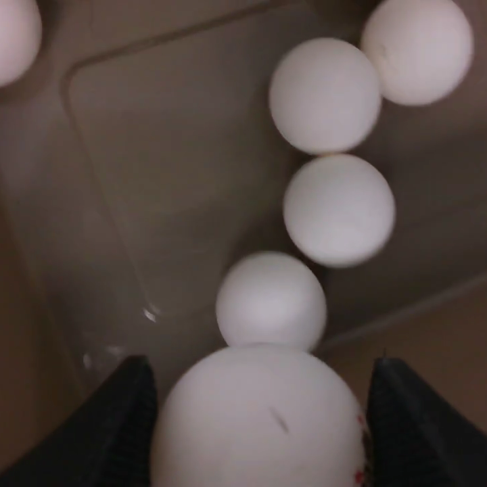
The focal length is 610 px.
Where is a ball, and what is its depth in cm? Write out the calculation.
Pixel: (323, 95)
Endpoints: (316, 38), (332, 152)
Size in pixels = sqrt((332 - 316)^2 + (152 - 38)^2) = 115 px
Real size ≈ 3.9 cm
Distance = focal length * real size / size in pixels = 610 * 3.9 / 115 = 20.7 cm
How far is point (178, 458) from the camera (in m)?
0.095
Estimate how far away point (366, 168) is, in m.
0.213
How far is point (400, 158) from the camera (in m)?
0.244
